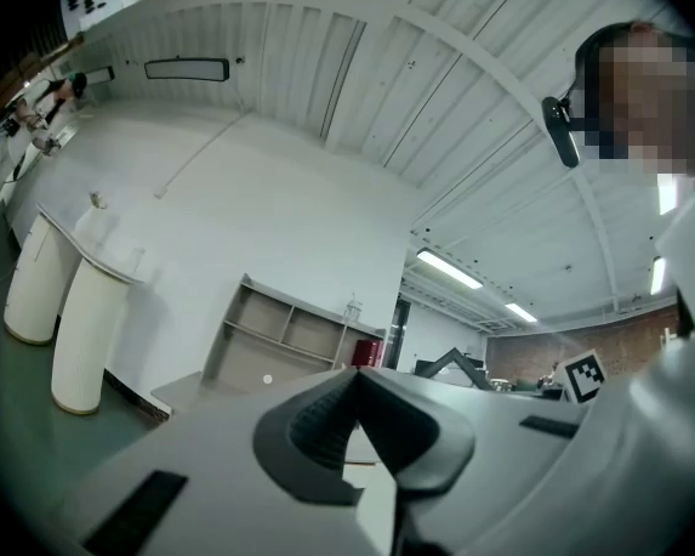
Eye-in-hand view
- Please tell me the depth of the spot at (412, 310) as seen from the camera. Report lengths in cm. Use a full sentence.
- The distance from the camera to the spot at (412, 310) is 419.6 centimetres.
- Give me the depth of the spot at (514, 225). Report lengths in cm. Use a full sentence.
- The depth of the spot at (514, 225) is 166.7 centimetres.
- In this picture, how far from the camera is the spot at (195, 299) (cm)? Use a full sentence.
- The z-distance from the camera to the spot at (195, 299) is 89.8 centimetres.
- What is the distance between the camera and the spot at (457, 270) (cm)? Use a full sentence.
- The estimated depth of the spot at (457, 270) from the camera is 213.7 centimetres.
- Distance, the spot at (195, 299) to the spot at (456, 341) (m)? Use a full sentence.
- The distance from the spot at (195, 299) to the spot at (456, 341) is 5.398 metres.
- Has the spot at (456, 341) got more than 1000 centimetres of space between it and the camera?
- No
